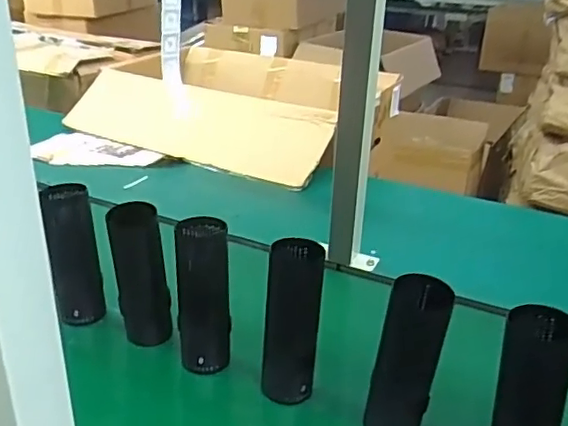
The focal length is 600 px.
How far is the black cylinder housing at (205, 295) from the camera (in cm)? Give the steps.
Opposite edges: (200, 216), (205, 373)
True size ≈ 16.7 cm
Apparent size = sqrt((205 - 200)^2 + (373 - 216)^2) = 157 px
Depth = focal length * true size / apparent size = 600 * 16.7 / 157 = 63.8 cm
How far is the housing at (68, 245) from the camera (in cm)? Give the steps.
Opposite edges: (62, 184), (85, 325)
True size ≈ 17.1 cm
Apparent size = sqrt((85 - 62)^2 + (325 - 184)^2) = 143 px
Depth = focal length * true size / apparent size = 600 * 17.1 / 143 = 71.7 cm
